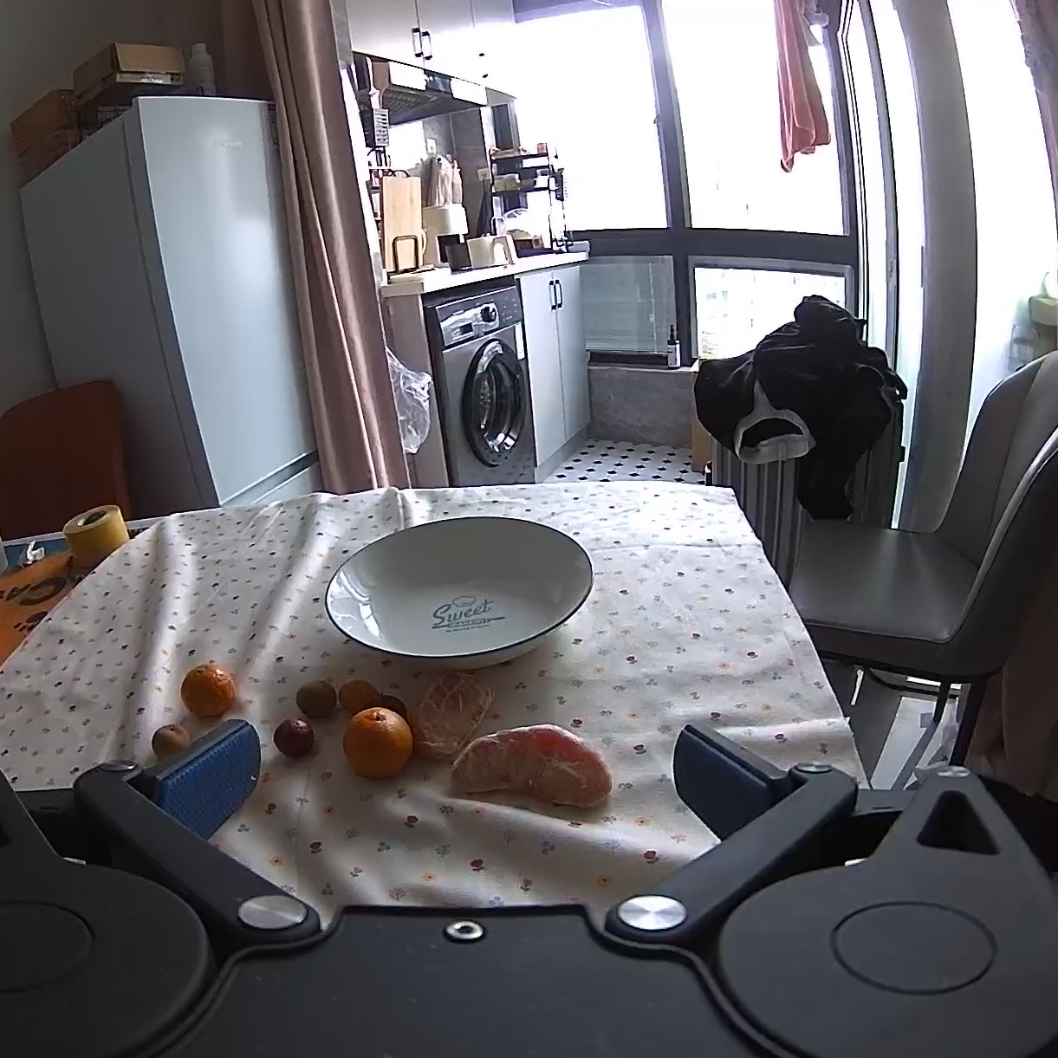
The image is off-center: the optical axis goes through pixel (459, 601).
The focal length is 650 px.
Write the position of the peeled pomelo segment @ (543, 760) relative to the camera as x, y, z, in millimeters, using the axes x right, y down, z forward.
(43, 99, 335)
Give the 3D coordinates of the yellow tape roll relative to the camera origin, in millimeters, with the axis convention x right, y down, z forward.
(-425, -47, 662)
